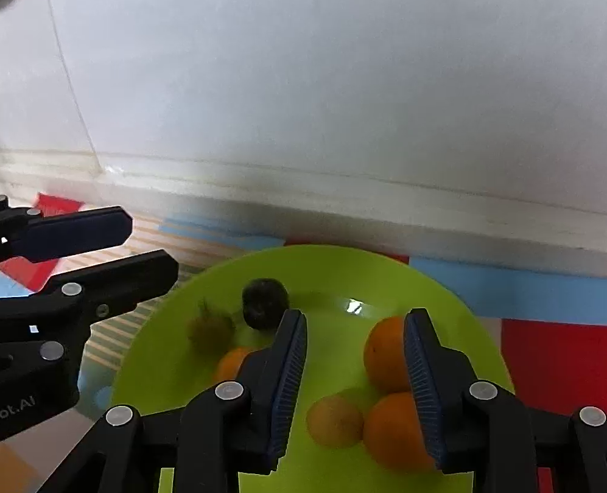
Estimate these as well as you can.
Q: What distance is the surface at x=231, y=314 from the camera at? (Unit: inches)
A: ~8.8 inches
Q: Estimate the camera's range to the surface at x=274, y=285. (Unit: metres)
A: ~0.209 metres
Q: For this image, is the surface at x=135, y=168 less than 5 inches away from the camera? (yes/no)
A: no
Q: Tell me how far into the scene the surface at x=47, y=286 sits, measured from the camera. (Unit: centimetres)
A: ~9.9 centimetres
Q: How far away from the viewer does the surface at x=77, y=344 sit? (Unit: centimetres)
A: ~9.7 centimetres
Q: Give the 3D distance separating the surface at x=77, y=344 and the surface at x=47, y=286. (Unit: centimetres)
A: ~2.1 centimetres
